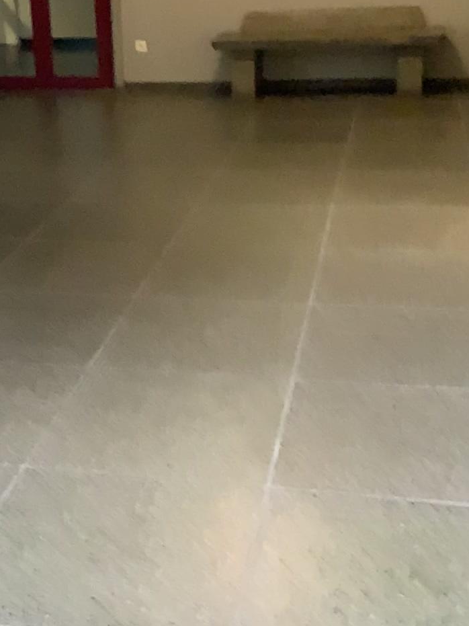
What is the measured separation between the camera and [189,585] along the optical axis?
2464mm

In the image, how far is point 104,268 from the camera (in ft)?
14.5

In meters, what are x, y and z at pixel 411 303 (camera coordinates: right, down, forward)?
(0.65, -0.04, 4.04)

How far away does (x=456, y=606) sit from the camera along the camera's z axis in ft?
7.86

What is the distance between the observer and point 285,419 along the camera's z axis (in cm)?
321

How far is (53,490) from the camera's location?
9.36 ft

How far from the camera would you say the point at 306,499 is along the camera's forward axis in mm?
2800

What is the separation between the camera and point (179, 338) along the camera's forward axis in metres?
3.77

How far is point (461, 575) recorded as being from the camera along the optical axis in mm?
2497

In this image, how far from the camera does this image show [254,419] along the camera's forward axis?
3.21 metres
